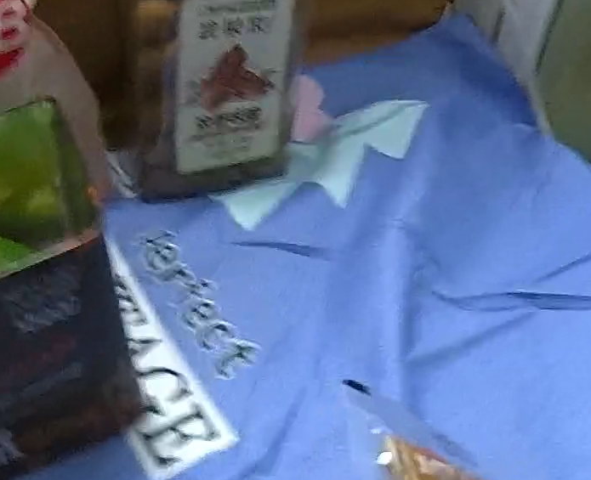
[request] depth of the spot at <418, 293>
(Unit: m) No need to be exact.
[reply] 0.28
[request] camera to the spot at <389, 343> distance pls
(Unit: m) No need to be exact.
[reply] 0.25
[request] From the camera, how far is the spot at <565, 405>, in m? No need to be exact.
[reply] 0.24
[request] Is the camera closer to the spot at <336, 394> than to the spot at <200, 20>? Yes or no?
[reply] yes
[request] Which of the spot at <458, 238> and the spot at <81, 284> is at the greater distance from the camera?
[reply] spot at <458, 238>
